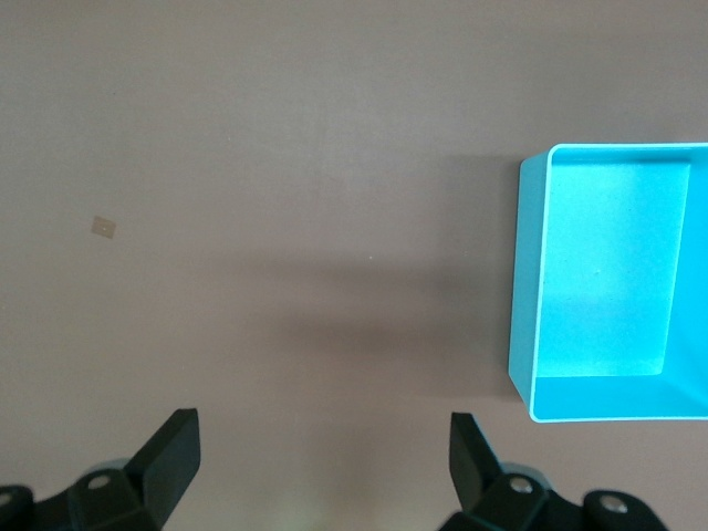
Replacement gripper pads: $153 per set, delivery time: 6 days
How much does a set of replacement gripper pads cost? A set of replacement gripper pads costs $153.
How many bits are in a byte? Eight bits
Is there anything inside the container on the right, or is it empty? The container looks empty.
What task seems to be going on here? It isn't clear, but the open gripper isn't holding anything and may be about to pick something up or move the container.
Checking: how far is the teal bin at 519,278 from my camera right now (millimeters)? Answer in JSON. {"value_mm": 554}
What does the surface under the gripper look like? Plain and smooth, with soft shadows
